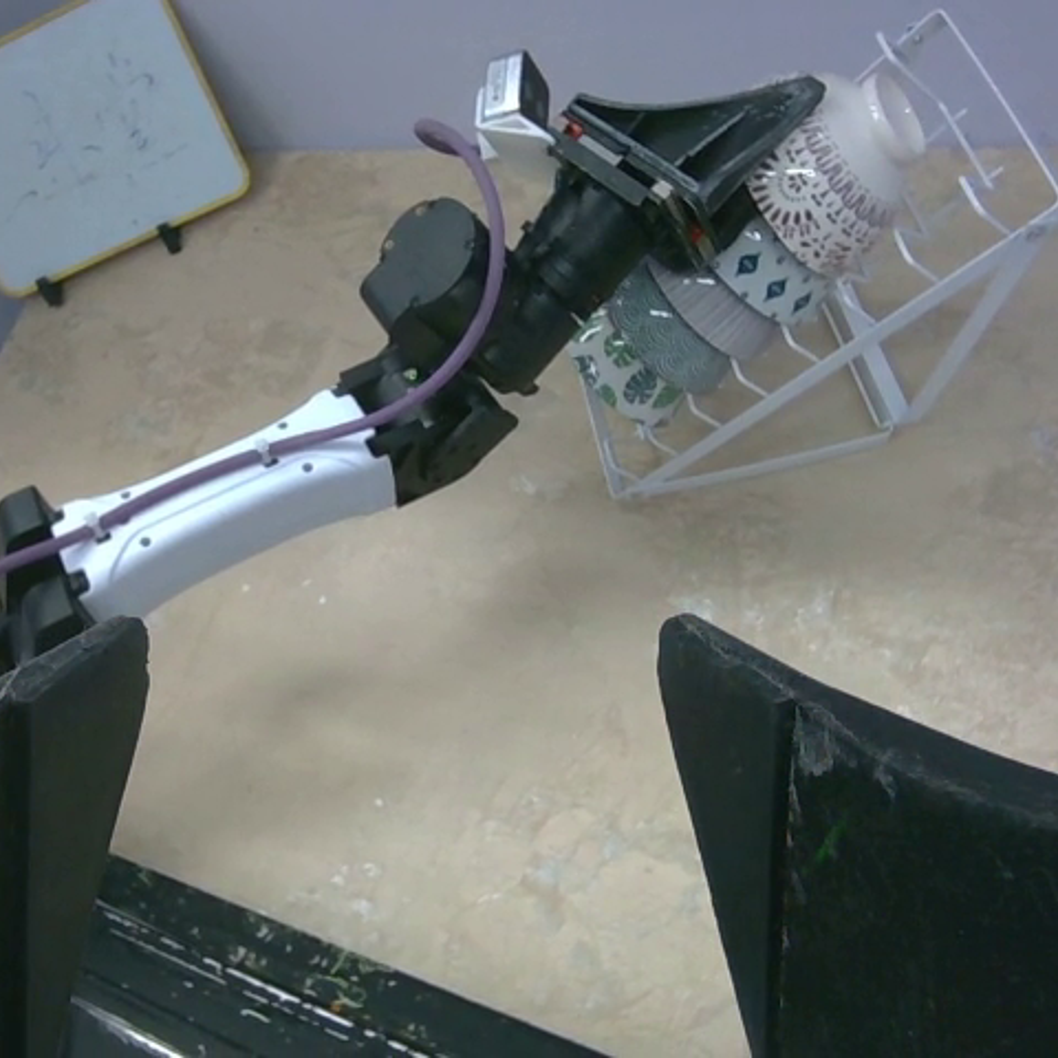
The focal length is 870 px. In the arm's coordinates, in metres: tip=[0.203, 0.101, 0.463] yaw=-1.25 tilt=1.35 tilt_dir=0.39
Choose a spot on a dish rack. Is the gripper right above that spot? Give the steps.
Dish rack: pixel (924, 298)
Where the gripper would land: (635, 861)
Offset right in the image ~ 0.198 m
Offset up in the image ~ 0.264 m
Image right, in the arm's axes = (cos(yaw), sin(yaw)) = (cos(-1.25), sin(-1.25)) = (0.315, -0.949)
Image up, in the arm's axes = (-sin(yaw), cos(yaw)) = (0.949, 0.315)
Move = offset right * image right + offset up * image up = 0.198 * (0.315, -0.949) + 0.264 * (0.949, 0.315) = (0.313, -0.105) m
Goal = tip + move = (0.203, 0.101) + (0.313, -0.105) = (0.516, -0.004) m
Distance to move = sqrt(0.313**2 + (-0.105)**2) = 0.330 m
Lined up (within 0.02 m)? 0.330 >= 0.02, so no
